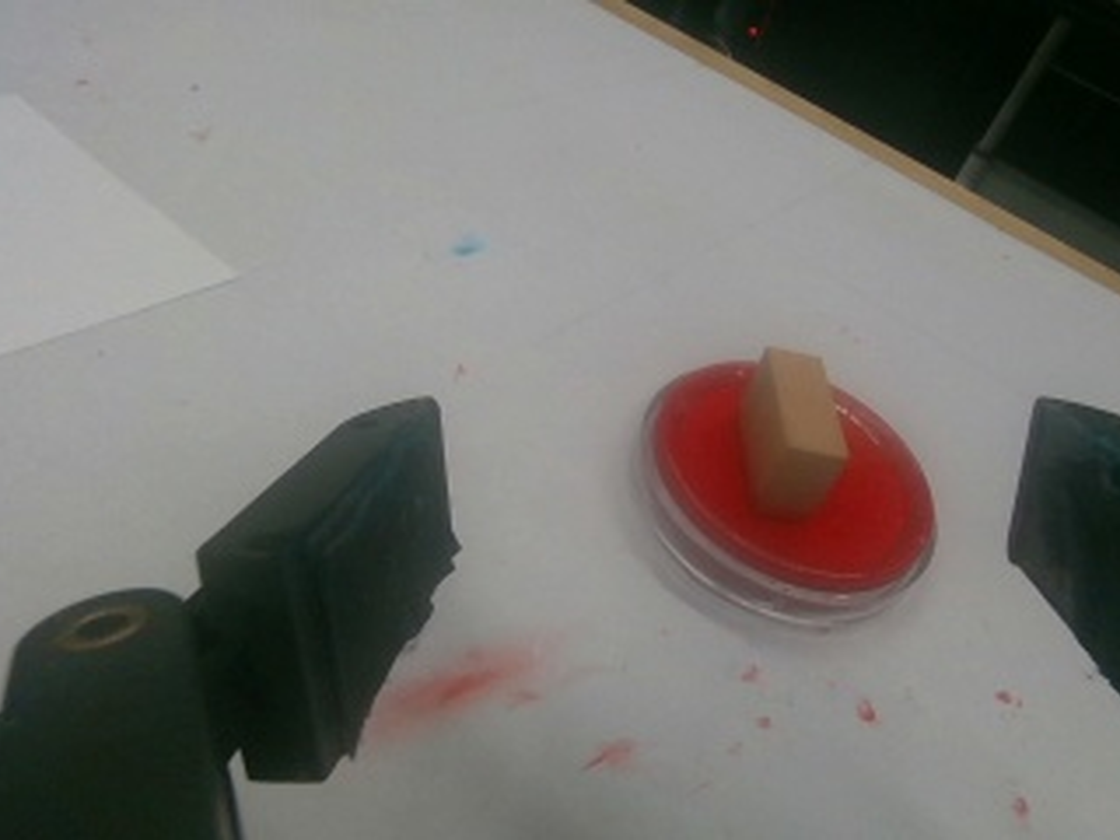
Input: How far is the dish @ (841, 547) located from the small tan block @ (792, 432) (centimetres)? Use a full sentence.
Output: A straight line from the dish @ (841, 547) to the small tan block @ (792, 432) would be 3.3 centimetres long.
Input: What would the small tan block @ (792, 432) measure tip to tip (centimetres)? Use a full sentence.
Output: The physical length of the small tan block @ (792, 432) comes to roughly 4.0 centimetres.
